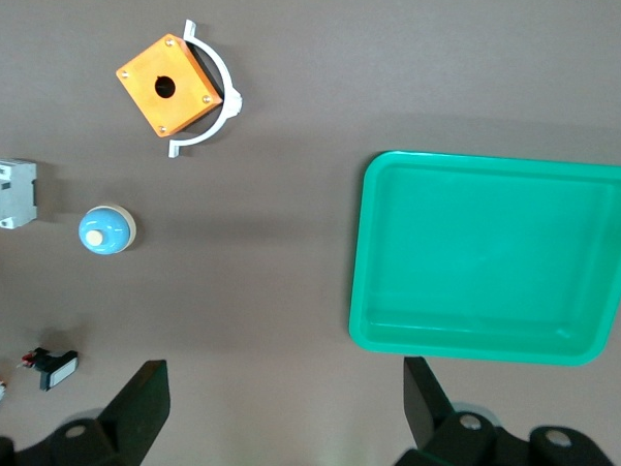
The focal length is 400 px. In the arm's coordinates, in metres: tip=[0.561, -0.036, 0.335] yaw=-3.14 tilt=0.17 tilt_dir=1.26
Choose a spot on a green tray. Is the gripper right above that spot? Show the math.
Green tray: pixel (492, 258)
Spot straight below the gripper: (315, 191)
Error right in the image ≈ 0.228 m
Error up in the image ≈ -0.089 m
Image right, in the arm's axes = (cos(yaw), sin(yaw)) = (cos(-3.14), sin(-3.14)) = (-1.000, -0.002)
Image up, in the arm's axes = (-sin(yaw), cos(yaw)) = (0.002, -1.000)
Move = error right × image right + error up × image up = 0.228 × (-1.000, -0.002) + (-0.089) × (0.002, -1.000) = (-0.228, 0.089) m
Target = tip + move = (0.561, -0.036) + (-0.228, 0.089) = (0.333, 0.053) m
Length of the move = √((-0.228)² + 0.089²) = 0.245 m
Lined up (within 0.02 m)? 0.245 ≥ 0.02, so no
